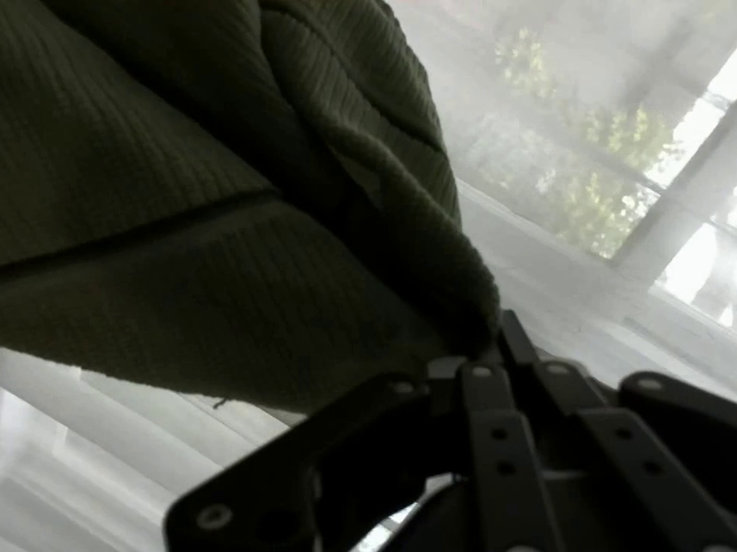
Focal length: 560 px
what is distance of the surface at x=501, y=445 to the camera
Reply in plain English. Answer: The surface at x=501, y=445 sits about 92 millimeters away.
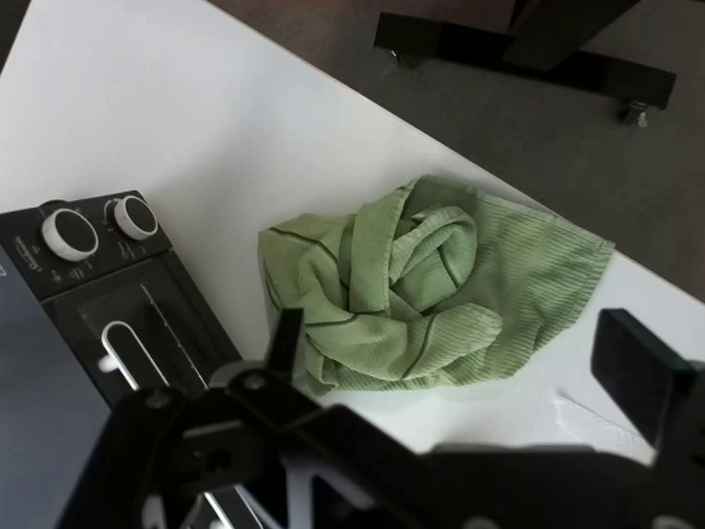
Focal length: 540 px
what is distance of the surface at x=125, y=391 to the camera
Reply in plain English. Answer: The surface at x=125, y=391 sits about 421 millimeters away.
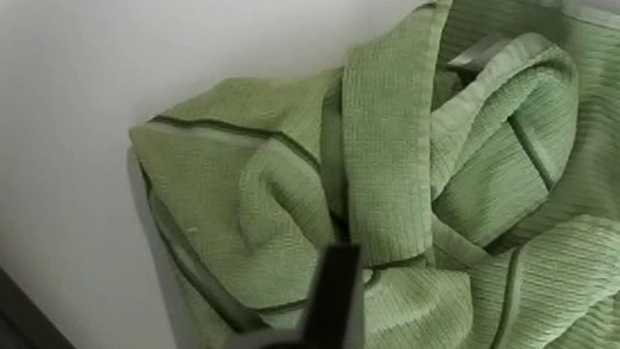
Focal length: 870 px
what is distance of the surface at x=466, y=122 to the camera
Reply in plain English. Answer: The surface at x=466, y=122 sits about 403 millimeters away.
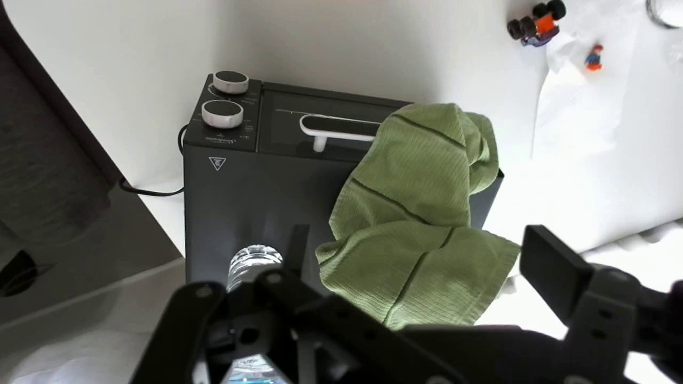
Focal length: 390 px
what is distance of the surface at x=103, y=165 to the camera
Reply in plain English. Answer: The surface at x=103, y=165 sits about 1072 millimeters away.
